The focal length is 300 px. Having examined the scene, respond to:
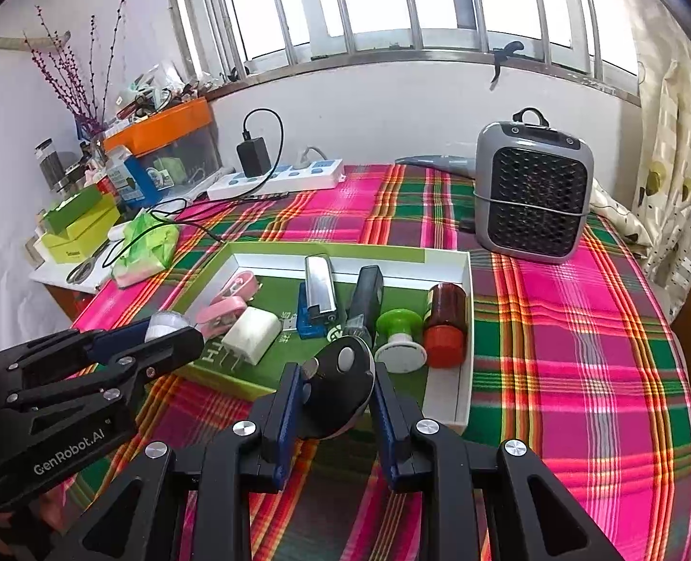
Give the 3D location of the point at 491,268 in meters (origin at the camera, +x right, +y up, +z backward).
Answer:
(0.140, 0.013, -0.258)

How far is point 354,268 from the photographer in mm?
268

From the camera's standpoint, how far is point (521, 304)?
220 mm

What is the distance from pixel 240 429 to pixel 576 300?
0.283 meters

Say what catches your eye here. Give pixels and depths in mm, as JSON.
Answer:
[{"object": "white charger", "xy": [252, 335], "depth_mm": 211}, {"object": "black rounded key fob", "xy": [340, 388], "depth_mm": 100}, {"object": "red-capped brown bottle", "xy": [445, 321], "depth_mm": 183}, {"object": "green-and-white knob", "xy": [398, 340], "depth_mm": 182}, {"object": "box", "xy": [448, 402], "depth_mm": 169}]

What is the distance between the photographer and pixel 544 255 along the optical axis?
238mm

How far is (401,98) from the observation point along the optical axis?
1.714 feet

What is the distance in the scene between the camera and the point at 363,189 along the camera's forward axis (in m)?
0.429

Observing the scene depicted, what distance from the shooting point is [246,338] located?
21.0 centimetres

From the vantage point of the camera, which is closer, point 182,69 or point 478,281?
point 478,281

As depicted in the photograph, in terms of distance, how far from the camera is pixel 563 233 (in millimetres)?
216

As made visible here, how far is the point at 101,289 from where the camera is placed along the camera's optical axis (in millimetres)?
352

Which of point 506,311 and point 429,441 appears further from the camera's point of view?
point 506,311

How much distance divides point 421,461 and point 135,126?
2.455 ft

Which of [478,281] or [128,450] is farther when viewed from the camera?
[478,281]

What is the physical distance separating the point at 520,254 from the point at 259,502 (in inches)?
11.76

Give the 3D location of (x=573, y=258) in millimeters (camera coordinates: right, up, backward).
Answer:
(253, 29, -254)

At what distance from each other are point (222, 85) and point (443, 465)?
82.6 centimetres
